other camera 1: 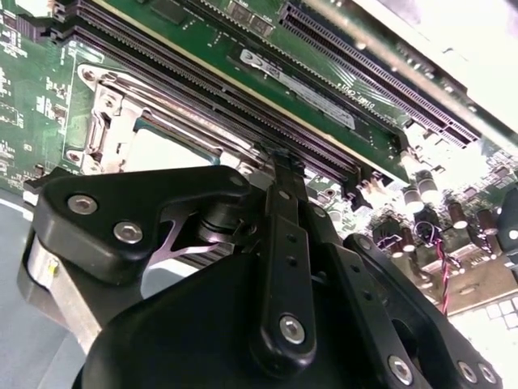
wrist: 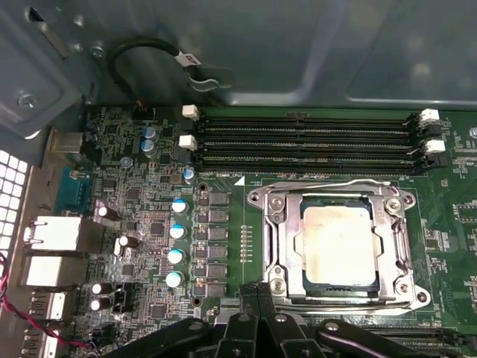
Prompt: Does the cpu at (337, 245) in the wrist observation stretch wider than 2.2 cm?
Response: yes

